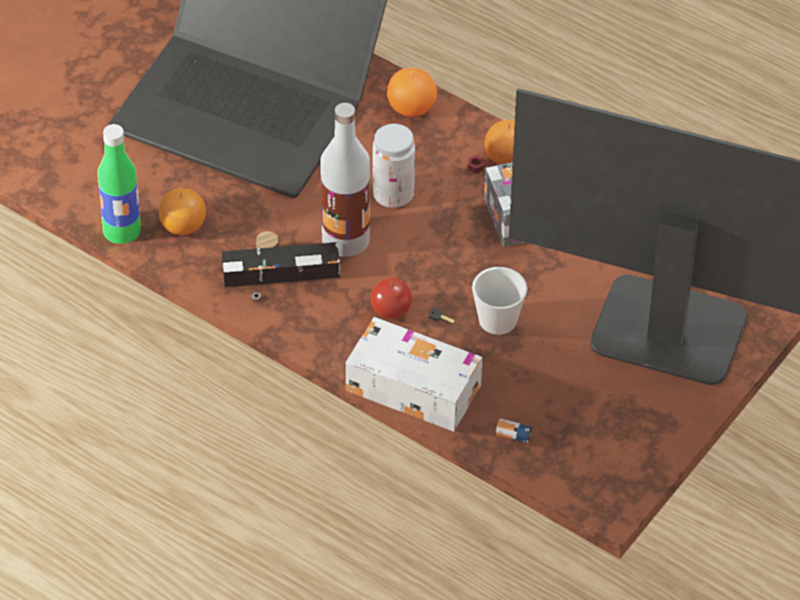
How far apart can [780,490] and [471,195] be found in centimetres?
82.9

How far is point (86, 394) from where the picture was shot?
18.686 feet

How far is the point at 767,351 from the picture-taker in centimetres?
499.5

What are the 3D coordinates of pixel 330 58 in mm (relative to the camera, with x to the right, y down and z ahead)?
(-115, -401, 5318)

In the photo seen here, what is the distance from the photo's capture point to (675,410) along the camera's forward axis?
491.9cm

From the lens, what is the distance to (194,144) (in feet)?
17.227

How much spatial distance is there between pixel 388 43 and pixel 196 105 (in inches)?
40.16

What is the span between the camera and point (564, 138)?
187.57 inches

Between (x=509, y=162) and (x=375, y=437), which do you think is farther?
(x=375, y=437)

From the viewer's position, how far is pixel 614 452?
4867 mm

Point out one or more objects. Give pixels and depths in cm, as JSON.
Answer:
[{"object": "battery", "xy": [513, 430], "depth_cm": 486.2}]

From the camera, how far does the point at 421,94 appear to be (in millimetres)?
5258

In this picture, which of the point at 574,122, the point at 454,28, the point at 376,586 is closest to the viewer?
the point at 574,122

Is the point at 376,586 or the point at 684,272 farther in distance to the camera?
the point at 376,586

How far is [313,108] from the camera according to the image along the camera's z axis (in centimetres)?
530.5

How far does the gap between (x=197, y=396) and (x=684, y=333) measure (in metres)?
1.074

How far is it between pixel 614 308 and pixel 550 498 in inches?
14.96

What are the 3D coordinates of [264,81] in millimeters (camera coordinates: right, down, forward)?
(-226, -365, 5342)
